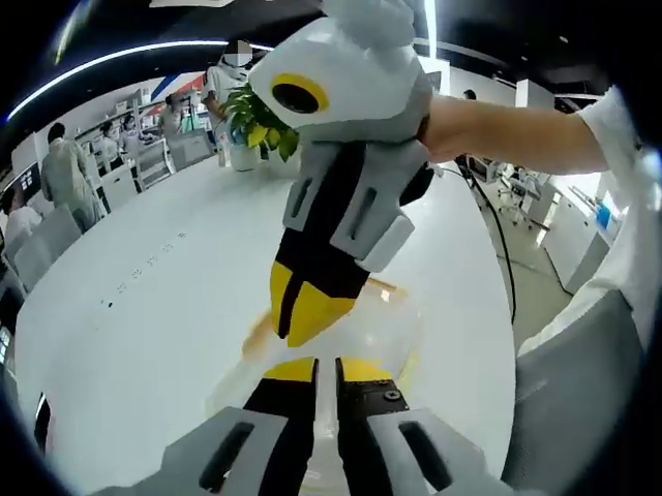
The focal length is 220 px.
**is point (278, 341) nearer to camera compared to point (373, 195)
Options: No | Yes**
No

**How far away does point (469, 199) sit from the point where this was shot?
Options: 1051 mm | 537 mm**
537 mm

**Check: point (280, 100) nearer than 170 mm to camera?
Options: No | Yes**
Yes

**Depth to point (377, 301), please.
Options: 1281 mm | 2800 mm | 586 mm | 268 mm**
268 mm

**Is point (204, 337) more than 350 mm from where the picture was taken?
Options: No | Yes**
No

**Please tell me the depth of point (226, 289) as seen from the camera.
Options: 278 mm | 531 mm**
278 mm

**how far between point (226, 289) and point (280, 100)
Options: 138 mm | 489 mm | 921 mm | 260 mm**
260 mm

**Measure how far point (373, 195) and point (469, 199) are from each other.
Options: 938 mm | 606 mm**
606 mm

